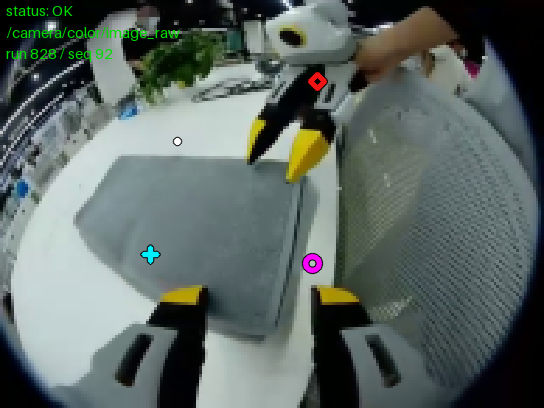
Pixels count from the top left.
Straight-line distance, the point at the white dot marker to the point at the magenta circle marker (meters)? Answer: 0.343 m.
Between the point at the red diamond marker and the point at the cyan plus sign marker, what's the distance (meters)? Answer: 0.255 m.
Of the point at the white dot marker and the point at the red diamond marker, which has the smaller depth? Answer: The point at the red diamond marker.
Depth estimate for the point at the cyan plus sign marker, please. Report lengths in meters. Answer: 0.148 m.
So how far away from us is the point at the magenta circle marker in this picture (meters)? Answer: 0.156 m.
